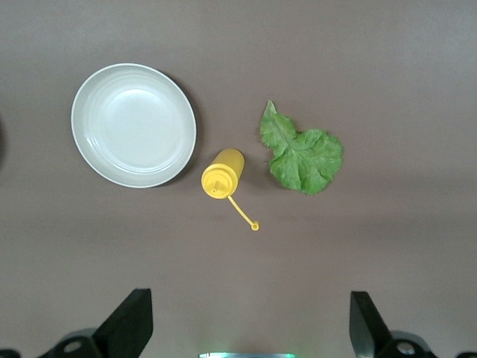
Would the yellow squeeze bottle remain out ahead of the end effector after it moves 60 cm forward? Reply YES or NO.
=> NO
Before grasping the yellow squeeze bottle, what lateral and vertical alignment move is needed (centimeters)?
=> Left: 5.7 cm, up: 2.8 cm
